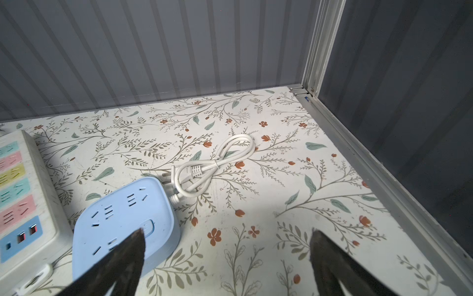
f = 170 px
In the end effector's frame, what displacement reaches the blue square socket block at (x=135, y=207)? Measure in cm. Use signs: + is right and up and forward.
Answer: (-10.5, -6.0, 8.1)
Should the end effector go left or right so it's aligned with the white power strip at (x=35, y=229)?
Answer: left
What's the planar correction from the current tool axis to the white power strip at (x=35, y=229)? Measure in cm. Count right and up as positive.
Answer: (-21.4, -7.6)
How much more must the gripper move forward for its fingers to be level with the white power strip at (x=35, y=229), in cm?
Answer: 6.6
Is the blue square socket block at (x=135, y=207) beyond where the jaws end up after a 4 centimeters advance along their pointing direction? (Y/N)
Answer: Y.
